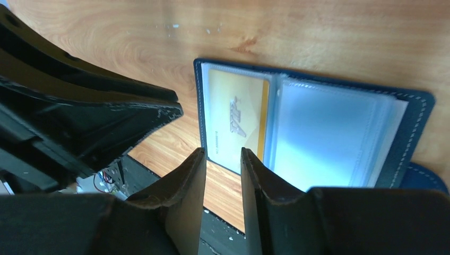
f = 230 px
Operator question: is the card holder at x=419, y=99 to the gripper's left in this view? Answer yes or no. no
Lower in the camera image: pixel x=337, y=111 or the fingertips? the fingertips
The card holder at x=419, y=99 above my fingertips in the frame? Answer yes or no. yes
